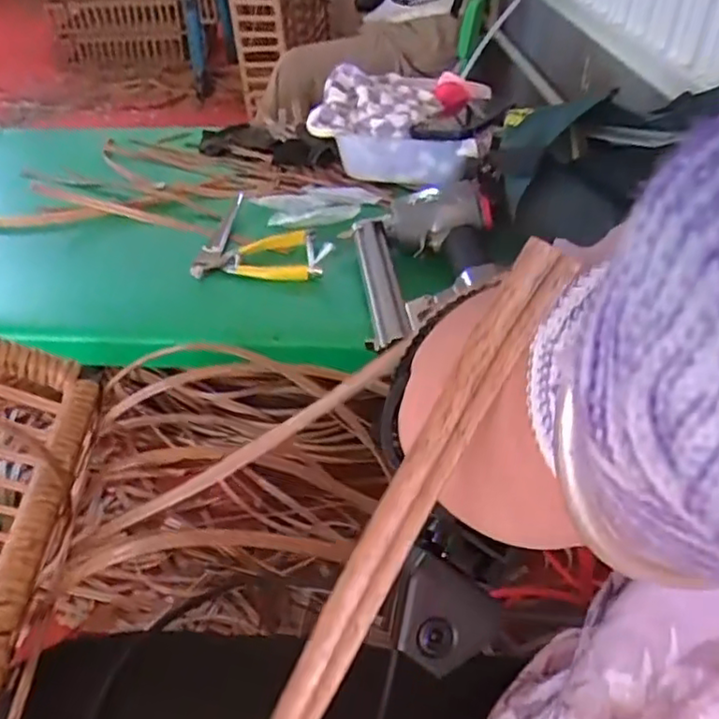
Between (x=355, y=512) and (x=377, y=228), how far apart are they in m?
0.495

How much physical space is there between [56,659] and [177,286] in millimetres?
401

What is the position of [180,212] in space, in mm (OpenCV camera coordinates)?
(-217, -178, 781)

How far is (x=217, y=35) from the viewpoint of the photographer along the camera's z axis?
6.781 ft

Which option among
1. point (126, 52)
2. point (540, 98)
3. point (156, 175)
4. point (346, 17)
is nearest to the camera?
point (156, 175)

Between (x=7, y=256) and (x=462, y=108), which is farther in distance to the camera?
(x=462, y=108)

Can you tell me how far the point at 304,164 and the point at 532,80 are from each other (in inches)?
18.32

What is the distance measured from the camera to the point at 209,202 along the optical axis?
2.632ft

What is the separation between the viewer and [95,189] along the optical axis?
82.7 centimetres

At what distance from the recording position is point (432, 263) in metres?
0.637

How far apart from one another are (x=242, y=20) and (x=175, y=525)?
98.1cm

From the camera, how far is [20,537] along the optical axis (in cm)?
34.7

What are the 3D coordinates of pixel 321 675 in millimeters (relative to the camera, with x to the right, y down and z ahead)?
(-8, 70, 143)

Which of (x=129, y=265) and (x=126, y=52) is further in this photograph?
(x=126, y=52)

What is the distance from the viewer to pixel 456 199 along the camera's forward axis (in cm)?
64.4

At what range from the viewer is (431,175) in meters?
0.770

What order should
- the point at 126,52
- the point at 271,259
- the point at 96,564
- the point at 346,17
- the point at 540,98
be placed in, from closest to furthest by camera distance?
the point at 271,259
the point at 96,564
the point at 540,98
the point at 346,17
the point at 126,52

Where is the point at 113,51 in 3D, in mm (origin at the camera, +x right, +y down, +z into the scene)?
(-805, -1011, 2116)

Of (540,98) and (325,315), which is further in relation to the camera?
(540,98)

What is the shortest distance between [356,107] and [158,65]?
1.724 metres

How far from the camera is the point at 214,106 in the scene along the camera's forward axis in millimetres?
2040

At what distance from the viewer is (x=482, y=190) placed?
66.2 centimetres
